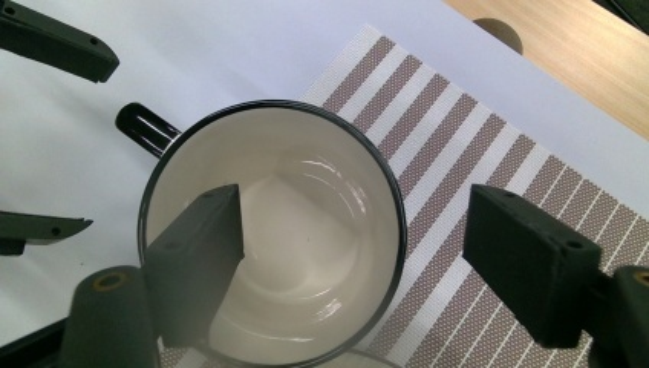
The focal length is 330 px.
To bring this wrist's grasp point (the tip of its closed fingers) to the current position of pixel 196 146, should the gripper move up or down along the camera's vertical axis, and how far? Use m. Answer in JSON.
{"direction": "up", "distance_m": 0.020}

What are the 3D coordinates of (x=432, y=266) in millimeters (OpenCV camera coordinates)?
(65, 49, 200)

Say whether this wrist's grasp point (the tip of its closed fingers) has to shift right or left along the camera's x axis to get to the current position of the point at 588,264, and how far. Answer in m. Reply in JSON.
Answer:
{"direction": "right", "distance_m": 0.042}

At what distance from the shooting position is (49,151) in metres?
0.213

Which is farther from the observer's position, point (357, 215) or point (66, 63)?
point (357, 215)

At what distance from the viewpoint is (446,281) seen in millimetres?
198

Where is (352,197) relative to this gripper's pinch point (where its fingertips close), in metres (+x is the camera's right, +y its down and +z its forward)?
(0.009, 0.002, 0.093)

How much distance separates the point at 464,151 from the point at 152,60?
21.7 cm

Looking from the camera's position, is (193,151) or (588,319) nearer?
(588,319)

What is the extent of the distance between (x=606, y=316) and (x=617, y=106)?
0.839 ft

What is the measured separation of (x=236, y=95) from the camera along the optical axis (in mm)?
220

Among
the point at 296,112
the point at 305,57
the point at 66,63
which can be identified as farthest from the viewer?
the point at 305,57

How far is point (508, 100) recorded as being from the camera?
22.0cm

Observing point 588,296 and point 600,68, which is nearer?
point 588,296

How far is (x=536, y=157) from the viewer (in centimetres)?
21.3

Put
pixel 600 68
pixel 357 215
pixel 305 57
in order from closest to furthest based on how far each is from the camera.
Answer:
pixel 357 215
pixel 305 57
pixel 600 68

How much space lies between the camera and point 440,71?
0.736 ft

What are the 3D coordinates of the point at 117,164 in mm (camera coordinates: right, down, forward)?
(-132, -12, 211)

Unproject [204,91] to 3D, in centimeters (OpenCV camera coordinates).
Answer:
(-8.0, -6.1, 22.1)

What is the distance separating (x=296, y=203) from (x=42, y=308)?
0.161 metres

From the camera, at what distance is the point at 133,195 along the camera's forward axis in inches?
8.16

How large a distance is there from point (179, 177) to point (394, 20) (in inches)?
7.37

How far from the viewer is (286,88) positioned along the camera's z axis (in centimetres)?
22.1

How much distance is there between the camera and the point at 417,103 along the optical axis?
21.9 centimetres

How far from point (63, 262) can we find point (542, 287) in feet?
0.796

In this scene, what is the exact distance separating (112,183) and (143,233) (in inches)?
5.03

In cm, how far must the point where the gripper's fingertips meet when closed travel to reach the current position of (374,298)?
3.3
